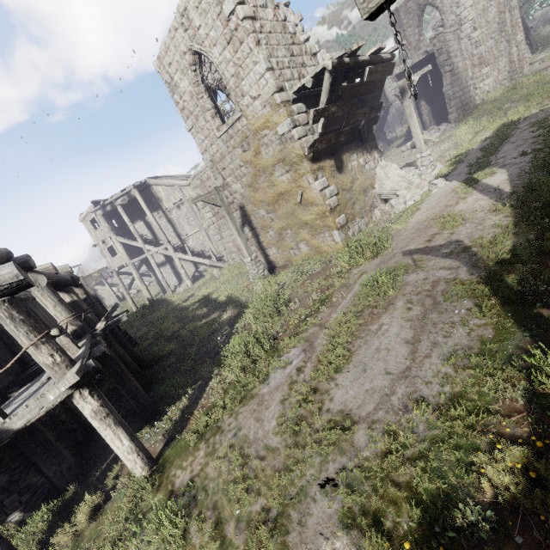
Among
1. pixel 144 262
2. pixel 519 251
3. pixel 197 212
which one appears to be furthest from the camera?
pixel 144 262

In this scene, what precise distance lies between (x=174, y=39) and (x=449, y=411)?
15.7m

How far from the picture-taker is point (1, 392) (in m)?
6.48

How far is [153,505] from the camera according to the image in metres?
4.47

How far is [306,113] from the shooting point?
10.8m

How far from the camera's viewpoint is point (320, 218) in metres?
11.5

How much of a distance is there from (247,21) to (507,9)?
2443cm

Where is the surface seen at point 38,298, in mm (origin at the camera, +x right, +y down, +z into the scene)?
(-6057, 605, 7035)

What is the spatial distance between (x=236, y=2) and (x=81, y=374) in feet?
38.7

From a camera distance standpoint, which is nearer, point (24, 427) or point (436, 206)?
point (24, 427)

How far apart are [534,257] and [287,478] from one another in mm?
6329

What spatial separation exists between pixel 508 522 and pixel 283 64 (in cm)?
1290

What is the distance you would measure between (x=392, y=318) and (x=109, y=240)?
26986mm

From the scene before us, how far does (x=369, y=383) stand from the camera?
4781 mm

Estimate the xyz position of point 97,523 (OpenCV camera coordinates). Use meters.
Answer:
(-3.31, 4.64, 5.13)

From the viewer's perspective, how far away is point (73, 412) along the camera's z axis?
9008 mm

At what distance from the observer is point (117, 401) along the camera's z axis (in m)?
10.1

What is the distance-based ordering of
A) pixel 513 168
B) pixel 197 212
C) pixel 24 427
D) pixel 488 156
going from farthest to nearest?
pixel 197 212
pixel 488 156
pixel 513 168
pixel 24 427

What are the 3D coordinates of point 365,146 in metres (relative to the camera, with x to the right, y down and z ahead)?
(4.42, -6.27, 13.41)

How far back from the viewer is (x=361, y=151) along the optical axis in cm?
1312

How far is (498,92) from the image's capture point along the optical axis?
22703mm

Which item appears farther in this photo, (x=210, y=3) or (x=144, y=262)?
(x=144, y=262)

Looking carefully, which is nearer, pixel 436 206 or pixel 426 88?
pixel 436 206
